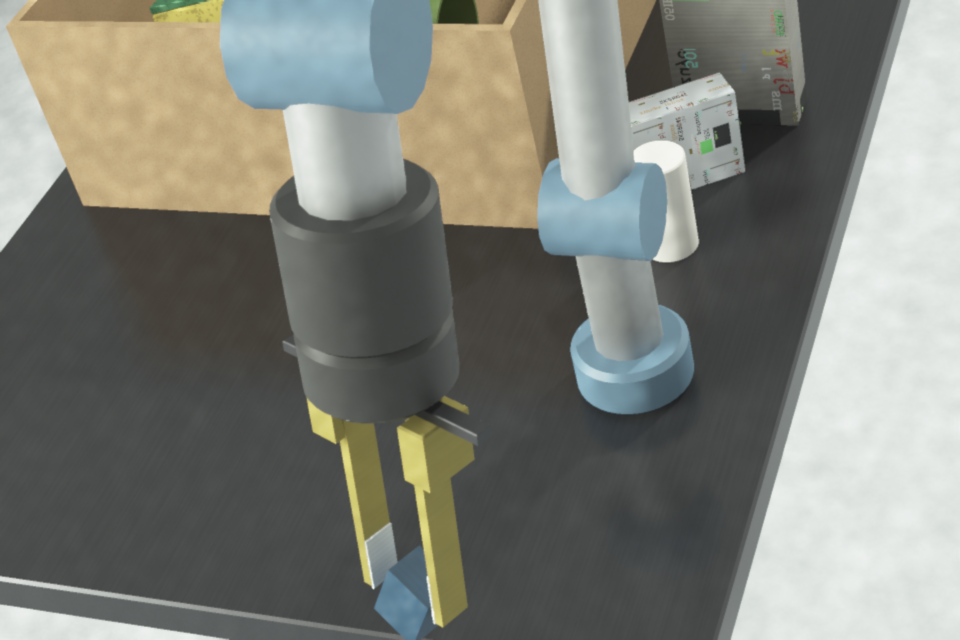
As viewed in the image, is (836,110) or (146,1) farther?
(146,1)

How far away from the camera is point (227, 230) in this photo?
1.380 metres

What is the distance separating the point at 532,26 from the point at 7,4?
253.3 centimetres

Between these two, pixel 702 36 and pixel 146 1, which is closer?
pixel 702 36

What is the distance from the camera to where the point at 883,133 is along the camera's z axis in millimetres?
2669

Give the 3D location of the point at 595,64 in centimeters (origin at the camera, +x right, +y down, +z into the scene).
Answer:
(6.5, -14.3, 100.5)

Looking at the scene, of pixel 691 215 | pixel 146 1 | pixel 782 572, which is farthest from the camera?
pixel 782 572

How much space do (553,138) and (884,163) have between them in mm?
1437

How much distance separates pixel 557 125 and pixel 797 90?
34.6 cm

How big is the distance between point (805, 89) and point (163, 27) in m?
0.477

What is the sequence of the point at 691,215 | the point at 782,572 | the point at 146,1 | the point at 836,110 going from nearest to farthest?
1. the point at 691,215
2. the point at 836,110
3. the point at 146,1
4. the point at 782,572

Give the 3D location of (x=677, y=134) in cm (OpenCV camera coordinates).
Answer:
(13.9, -13.1, 126.8)

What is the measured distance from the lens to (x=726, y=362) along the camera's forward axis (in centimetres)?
116.0

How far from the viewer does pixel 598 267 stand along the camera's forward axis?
1.081 m

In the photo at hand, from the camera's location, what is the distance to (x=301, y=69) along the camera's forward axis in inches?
26.46

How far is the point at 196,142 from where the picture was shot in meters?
1.355

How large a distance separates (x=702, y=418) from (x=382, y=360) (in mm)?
427

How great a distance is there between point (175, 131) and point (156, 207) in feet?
0.287

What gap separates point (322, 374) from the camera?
2.464 ft

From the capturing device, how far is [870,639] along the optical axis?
1994 millimetres

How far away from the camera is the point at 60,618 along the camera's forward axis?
226.4 centimetres

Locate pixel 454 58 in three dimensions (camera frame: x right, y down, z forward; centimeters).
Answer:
(-1.7, -17.8, 122.2)
